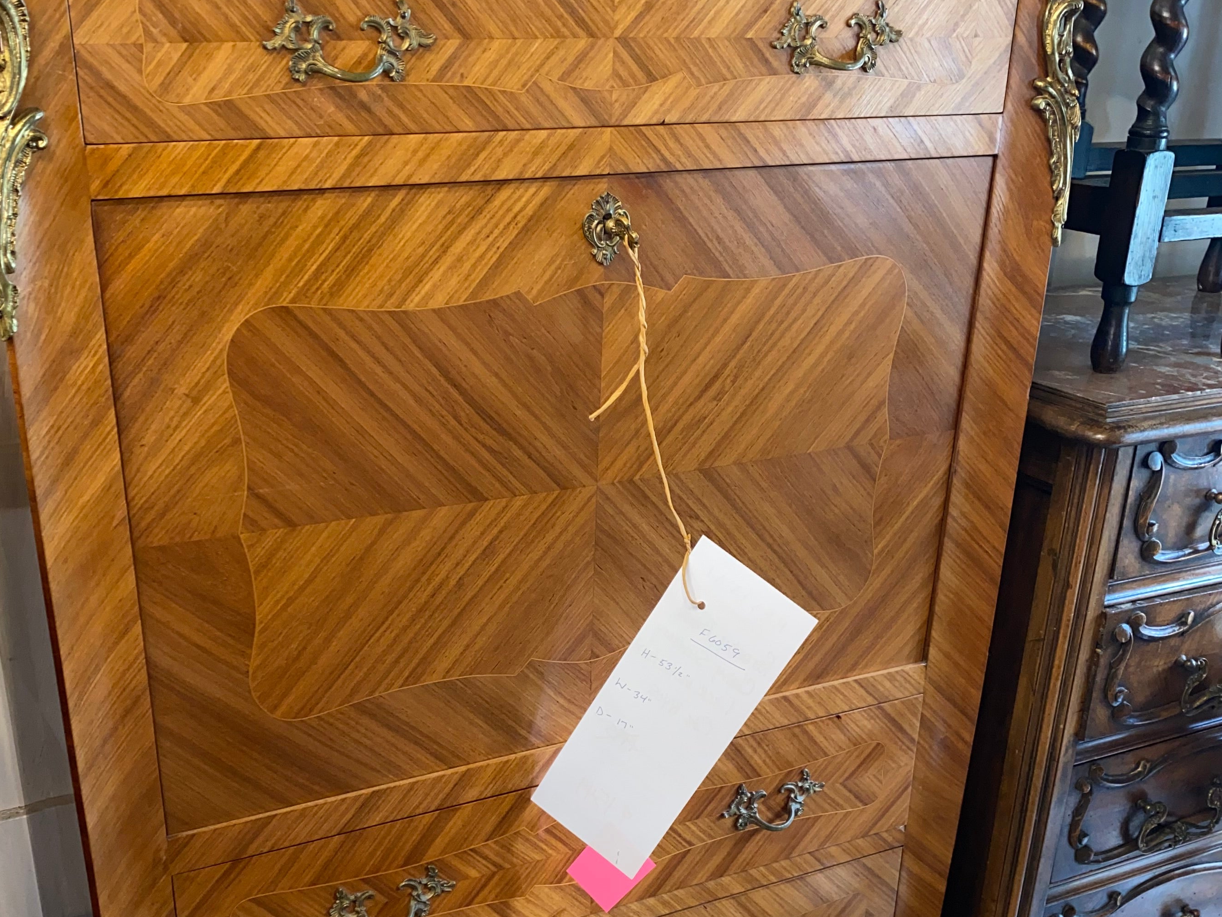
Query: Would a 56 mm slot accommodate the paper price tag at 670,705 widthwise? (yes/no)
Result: No
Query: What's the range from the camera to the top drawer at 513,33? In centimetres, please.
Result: 131.9 cm.
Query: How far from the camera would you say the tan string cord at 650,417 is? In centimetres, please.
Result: I'd say 147.0 cm.
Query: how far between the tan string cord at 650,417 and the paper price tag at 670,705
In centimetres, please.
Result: Looks like 24.2 cm.
